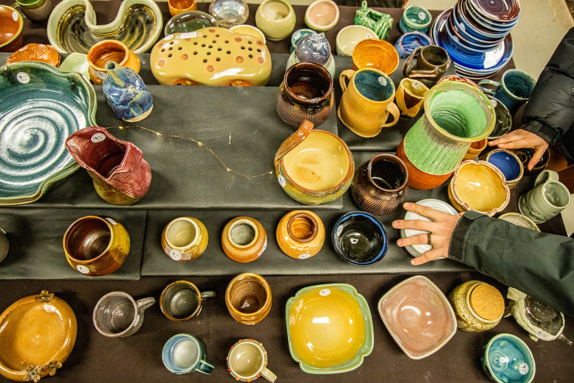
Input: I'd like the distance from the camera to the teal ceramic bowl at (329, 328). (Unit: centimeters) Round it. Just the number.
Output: 72
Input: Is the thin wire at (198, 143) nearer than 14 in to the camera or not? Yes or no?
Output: no
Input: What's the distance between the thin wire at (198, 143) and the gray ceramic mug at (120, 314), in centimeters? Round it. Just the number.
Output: 36
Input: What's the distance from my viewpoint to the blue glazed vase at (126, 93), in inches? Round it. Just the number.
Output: 26
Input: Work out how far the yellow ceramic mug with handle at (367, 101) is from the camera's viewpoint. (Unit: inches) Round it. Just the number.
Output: 27
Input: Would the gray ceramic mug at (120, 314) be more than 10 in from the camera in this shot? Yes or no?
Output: yes
